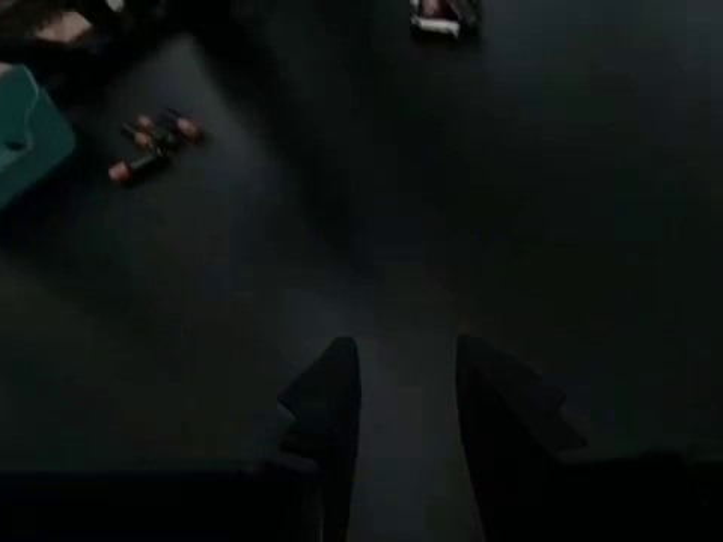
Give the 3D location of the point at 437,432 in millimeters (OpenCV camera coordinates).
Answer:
(39, 84, 254)

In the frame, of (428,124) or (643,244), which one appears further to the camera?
(428,124)

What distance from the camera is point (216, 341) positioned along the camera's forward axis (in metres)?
0.323

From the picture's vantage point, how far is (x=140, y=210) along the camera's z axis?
1.327ft

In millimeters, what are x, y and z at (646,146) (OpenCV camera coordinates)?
(168, -73, 290)

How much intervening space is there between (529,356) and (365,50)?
28.4cm

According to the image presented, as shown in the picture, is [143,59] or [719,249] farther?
[143,59]

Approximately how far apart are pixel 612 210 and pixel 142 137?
1.254 ft

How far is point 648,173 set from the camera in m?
0.283

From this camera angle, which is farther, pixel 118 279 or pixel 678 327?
pixel 118 279

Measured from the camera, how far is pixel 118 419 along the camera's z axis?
0.319 meters

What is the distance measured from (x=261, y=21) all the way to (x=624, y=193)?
1.208ft

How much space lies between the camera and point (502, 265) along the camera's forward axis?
11.20 inches

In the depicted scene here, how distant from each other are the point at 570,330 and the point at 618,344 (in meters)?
0.023

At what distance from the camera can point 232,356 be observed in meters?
0.313

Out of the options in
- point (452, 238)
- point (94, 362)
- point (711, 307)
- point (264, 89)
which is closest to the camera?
point (711, 307)

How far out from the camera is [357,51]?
0.409m

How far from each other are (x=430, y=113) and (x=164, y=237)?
0.222 metres

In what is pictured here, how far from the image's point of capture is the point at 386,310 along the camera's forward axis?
29.4cm

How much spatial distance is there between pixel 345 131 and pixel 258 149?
0.074 m

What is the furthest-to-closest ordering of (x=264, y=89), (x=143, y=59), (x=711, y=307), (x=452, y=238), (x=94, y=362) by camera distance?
1. (x=143, y=59)
2. (x=264, y=89)
3. (x=94, y=362)
4. (x=452, y=238)
5. (x=711, y=307)

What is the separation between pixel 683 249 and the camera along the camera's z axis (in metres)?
0.258

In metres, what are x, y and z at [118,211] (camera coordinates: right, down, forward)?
(-0.207, -0.051, 0.413)
